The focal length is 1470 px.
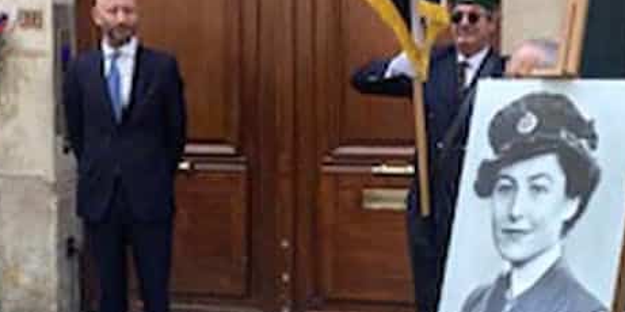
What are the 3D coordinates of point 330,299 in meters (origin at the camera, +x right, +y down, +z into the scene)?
(0.10, 0.79, 8.14)

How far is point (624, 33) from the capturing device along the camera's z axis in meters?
7.18

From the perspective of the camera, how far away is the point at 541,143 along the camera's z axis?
4105mm

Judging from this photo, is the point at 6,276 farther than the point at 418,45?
Yes

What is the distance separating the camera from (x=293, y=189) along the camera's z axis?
8.10 metres

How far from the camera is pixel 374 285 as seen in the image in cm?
804

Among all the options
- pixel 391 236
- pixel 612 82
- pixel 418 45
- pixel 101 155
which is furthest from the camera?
pixel 391 236

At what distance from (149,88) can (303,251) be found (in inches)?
85.0

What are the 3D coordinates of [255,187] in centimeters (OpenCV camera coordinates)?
(-32, 18, 817)

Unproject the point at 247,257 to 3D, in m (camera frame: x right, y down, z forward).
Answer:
(-0.37, 0.57, 8.24)

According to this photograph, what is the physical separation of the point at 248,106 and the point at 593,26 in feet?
6.46

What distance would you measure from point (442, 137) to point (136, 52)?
1.37 metres

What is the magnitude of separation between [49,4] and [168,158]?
2032mm

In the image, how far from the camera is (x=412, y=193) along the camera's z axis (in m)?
6.21

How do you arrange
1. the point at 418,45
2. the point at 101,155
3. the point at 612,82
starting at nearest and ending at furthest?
the point at 612,82 → the point at 418,45 → the point at 101,155

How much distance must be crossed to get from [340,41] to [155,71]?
1.85m

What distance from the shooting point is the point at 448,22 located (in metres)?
5.22

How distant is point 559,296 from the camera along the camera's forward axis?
13.1ft

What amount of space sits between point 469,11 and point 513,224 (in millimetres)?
1983

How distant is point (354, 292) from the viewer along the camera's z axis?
26.5 feet

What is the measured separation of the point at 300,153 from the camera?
8.06m

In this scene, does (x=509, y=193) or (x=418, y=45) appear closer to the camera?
(x=509, y=193)

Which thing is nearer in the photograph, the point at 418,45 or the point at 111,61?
the point at 418,45
